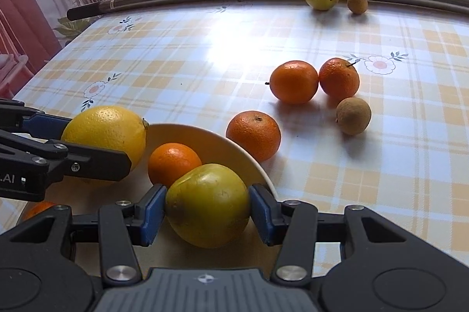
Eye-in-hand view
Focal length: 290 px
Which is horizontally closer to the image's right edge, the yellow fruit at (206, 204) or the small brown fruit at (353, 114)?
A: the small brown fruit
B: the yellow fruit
A
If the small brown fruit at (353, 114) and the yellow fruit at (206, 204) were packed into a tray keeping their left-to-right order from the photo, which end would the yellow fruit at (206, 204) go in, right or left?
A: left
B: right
A
